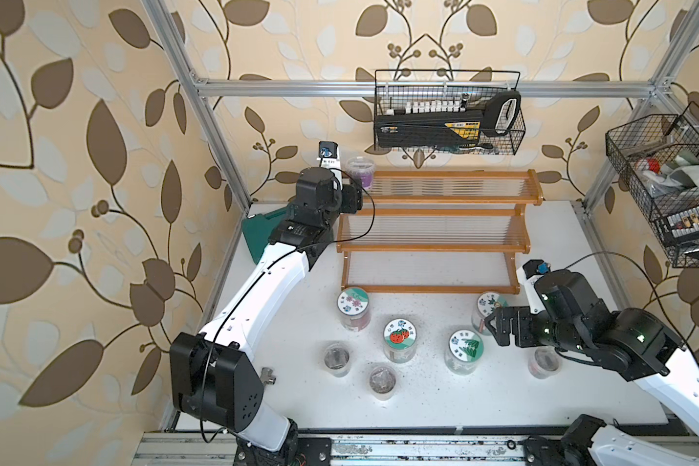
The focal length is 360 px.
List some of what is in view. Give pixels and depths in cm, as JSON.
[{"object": "tomato lid seed jar", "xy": [399, 335], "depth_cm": 84.1}, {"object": "black saw handle", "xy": [496, 100], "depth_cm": 84.1}]
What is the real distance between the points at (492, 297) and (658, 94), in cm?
65.9
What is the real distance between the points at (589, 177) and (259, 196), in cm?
111.4
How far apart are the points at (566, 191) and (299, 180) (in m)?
0.966
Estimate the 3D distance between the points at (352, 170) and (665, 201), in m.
0.647
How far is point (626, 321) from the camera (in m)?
0.467
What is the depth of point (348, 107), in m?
0.989
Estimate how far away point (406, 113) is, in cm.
85.1
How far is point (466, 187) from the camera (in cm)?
116.9
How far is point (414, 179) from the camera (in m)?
1.212
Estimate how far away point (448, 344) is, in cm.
82.9
